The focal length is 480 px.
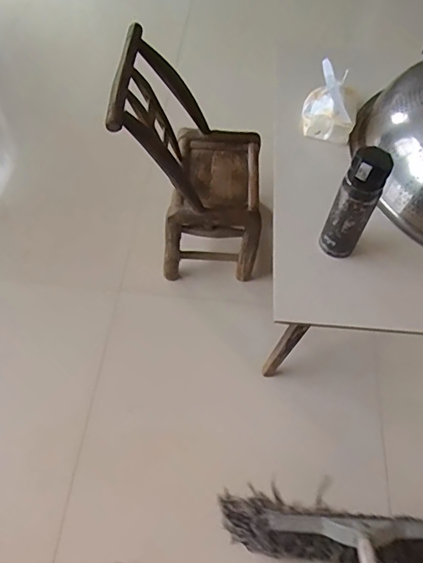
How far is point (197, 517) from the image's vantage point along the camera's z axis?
126.5cm

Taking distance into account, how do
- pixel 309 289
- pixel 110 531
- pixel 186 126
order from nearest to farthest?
pixel 110 531 < pixel 309 289 < pixel 186 126

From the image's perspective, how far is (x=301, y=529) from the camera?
1.022m

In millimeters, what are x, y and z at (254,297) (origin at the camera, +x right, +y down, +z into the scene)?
(142, 52, 1594)

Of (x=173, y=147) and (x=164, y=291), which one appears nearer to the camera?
(x=173, y=147)

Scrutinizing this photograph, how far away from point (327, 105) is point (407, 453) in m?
1.043

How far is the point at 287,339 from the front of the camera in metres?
1.308

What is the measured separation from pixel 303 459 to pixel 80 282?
93.1cm

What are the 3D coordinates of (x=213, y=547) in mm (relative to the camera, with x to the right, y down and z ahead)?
(6, 670, 1210)

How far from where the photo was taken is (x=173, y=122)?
4.921ft

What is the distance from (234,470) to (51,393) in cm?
61.7

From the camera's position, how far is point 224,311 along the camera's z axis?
1.611 m

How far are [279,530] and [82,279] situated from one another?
1.039 m

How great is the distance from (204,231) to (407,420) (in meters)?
0.832

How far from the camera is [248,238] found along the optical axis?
1.457 metres

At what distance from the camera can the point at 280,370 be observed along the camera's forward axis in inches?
58.09

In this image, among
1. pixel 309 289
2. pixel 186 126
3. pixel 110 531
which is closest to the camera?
pixel 110 531

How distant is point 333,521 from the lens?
1006mm

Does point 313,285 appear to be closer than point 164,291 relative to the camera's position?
Yes

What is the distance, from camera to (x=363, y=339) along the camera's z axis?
57.23 inches

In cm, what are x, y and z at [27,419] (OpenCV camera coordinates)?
(-56.4, 42.1, 148.9)

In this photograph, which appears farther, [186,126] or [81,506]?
[186,126]

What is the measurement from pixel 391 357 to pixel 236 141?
2.742ft
